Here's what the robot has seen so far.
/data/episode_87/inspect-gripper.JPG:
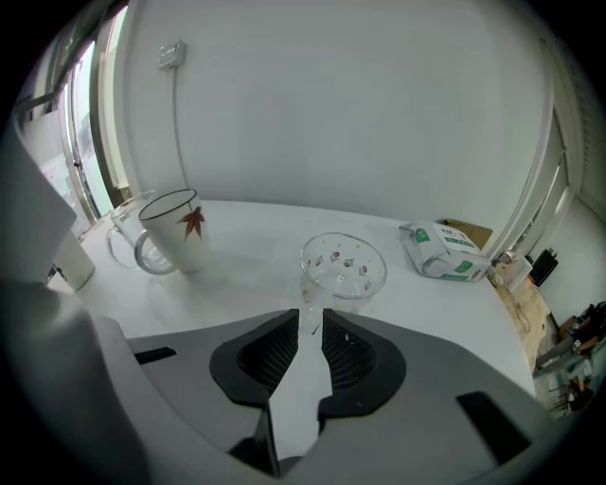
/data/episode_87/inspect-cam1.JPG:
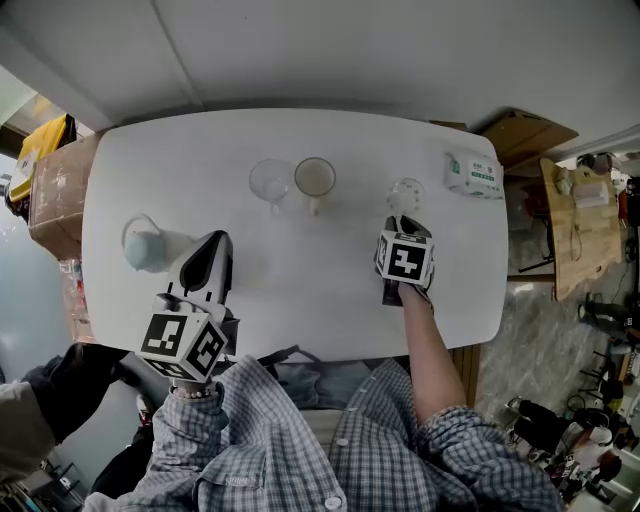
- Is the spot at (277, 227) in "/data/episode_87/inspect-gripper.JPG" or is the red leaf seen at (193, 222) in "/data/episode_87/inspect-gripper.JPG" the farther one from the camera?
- the spot at (277, 227) in "/data/episode_87/inspect-gripper.JPG"
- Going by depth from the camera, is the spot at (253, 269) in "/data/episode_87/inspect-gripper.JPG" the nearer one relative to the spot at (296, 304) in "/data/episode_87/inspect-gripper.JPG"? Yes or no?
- no
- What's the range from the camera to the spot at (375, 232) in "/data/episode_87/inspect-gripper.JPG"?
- approx. 26.5 cm
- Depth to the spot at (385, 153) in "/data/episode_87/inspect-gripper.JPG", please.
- approx. 36.5 cm
